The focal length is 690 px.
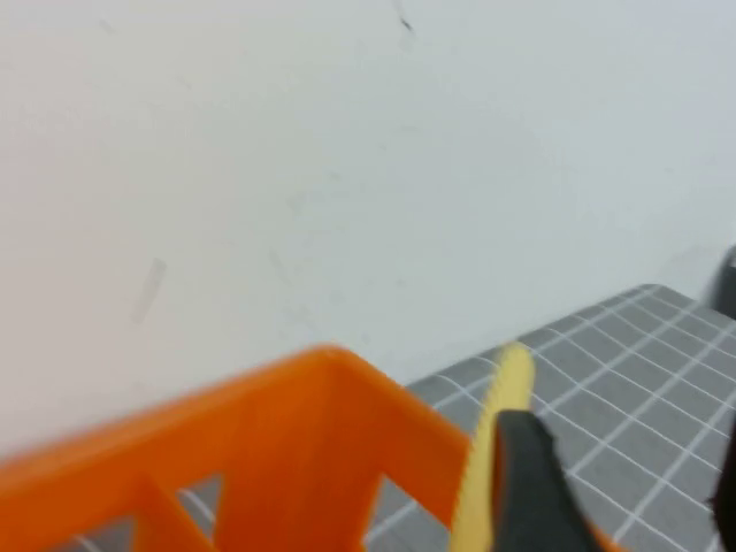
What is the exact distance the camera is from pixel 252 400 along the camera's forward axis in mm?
203

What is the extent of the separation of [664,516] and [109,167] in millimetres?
378

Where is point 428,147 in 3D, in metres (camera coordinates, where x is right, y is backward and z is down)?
(0.033, -0.355, -0.070)

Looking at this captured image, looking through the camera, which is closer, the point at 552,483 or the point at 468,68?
the point at 552,483

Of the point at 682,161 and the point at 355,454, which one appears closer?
the point at 355,454

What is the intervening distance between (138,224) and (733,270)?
2.742 feet

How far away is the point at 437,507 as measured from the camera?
0.712ft

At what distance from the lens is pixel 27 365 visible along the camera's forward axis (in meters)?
0.250

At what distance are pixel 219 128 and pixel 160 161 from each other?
0.084 ft

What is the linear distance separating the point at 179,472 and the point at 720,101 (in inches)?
22.70

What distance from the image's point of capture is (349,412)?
0.227m

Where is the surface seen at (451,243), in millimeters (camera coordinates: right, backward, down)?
(53, -419, -25)

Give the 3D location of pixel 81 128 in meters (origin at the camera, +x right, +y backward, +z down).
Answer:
(-0.089, -0.221, -0.050)

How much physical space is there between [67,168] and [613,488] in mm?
373

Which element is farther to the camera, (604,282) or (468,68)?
(604,282)

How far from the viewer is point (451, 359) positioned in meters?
0.507

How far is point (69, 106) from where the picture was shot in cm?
21.5

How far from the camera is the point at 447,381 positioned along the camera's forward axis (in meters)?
0.510

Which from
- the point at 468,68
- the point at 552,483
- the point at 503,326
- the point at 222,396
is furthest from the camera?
the point at 503,326

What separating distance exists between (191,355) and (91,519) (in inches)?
5.54

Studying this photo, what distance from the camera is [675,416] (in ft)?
1.798

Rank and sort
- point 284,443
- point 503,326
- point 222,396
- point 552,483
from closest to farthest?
point 552,483 → point 222,396 → point 284,443 → point 503,326

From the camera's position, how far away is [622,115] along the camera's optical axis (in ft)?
1.593
